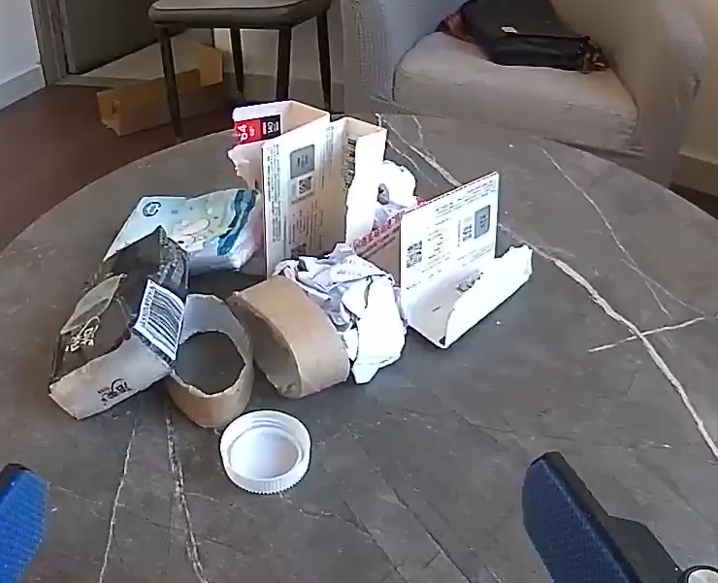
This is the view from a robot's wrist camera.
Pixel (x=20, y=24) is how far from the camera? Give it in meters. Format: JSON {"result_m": 1.944}
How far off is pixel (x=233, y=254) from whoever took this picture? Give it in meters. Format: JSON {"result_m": 0.259}
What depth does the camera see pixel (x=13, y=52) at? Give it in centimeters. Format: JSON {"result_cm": 195.9}
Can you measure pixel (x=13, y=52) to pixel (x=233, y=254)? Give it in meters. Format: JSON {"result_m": 2.347}
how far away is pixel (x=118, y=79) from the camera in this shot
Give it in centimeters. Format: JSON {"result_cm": 217.2}
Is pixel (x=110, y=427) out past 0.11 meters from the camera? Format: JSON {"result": true}
